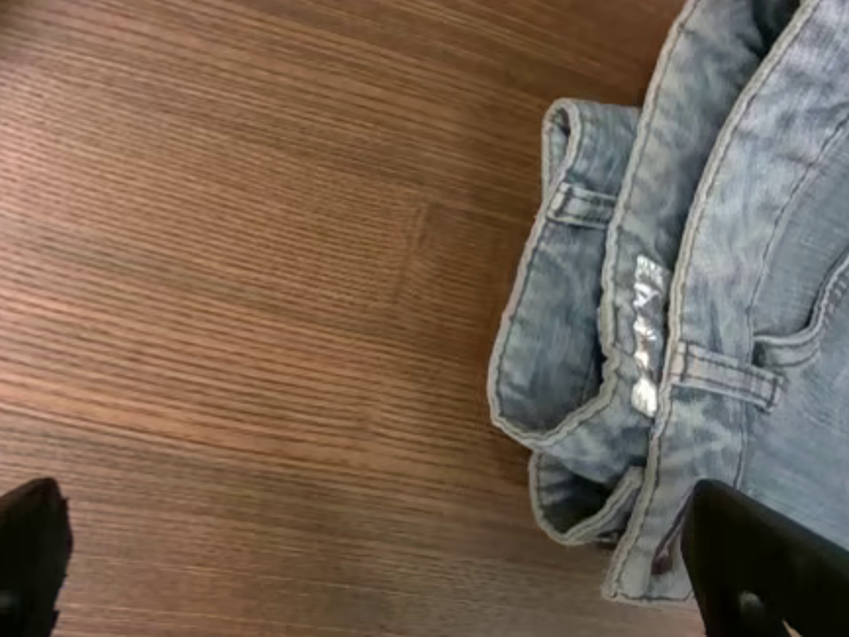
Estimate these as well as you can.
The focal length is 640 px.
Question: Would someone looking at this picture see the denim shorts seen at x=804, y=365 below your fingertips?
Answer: no

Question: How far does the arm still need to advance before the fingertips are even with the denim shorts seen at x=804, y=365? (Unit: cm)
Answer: 11.7

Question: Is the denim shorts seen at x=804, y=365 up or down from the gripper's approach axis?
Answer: down

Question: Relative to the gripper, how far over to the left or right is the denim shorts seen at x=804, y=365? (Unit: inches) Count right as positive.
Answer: +5.9

